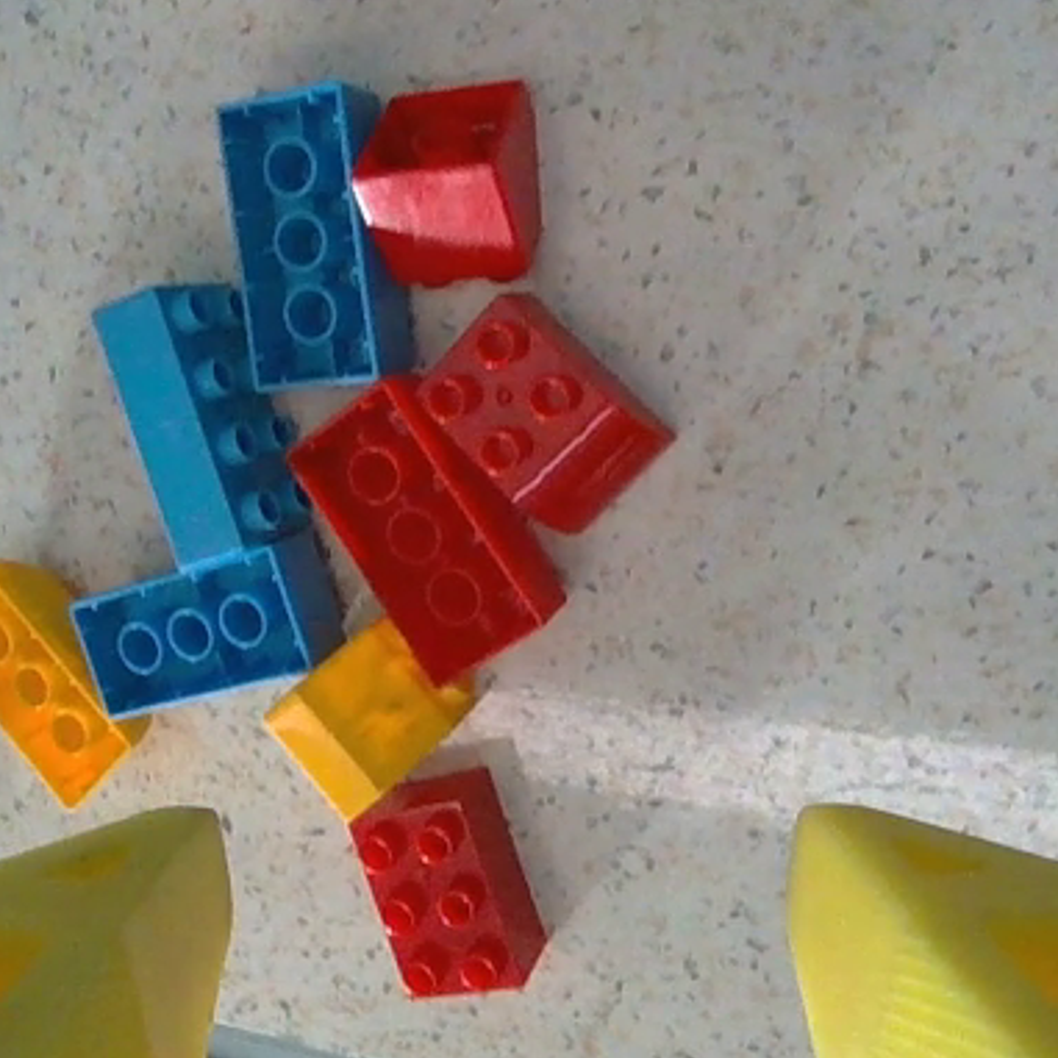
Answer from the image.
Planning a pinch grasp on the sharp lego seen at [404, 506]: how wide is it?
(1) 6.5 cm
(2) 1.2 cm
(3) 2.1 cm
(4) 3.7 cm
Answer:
(4) 3.7 cm
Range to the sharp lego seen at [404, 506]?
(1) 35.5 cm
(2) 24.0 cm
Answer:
(2) 24.0 cm
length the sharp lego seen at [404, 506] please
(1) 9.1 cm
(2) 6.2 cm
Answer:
(2) 6.2 cm
